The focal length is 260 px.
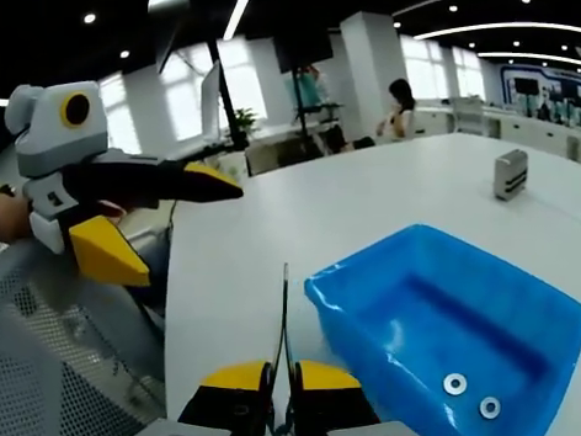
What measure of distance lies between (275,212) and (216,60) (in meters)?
0.613

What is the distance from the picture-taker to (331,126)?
7.079 feet

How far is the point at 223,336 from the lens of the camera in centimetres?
19.8

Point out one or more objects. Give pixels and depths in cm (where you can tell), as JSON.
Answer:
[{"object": "mesh chair", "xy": [4, 388]}, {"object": "container", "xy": [373, 290], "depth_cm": 19.1}]

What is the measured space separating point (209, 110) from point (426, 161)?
663mm

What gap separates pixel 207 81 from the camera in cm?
78.2

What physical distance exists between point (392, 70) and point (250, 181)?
3.869 m

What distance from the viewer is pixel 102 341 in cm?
14.9

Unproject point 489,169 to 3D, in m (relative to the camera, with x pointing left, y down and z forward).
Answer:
(-0.454, -0.119, 0.460)

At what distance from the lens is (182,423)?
4.8cm

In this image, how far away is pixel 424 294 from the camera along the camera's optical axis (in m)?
0.190

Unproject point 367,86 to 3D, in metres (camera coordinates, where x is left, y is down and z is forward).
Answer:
(-1.212, -2.062, 3.581)

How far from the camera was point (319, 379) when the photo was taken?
0.079 m

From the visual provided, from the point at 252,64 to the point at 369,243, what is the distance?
14.502 feet

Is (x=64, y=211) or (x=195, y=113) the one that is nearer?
(x=64, y=211)

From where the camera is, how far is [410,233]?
0.647ft

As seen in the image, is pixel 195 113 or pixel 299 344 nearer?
pixel 299 344

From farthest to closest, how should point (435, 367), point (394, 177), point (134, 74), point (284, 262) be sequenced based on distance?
1. point (134, 74)
2. point (394, 177)
3. point (284, 262)
4. point (435, 367)
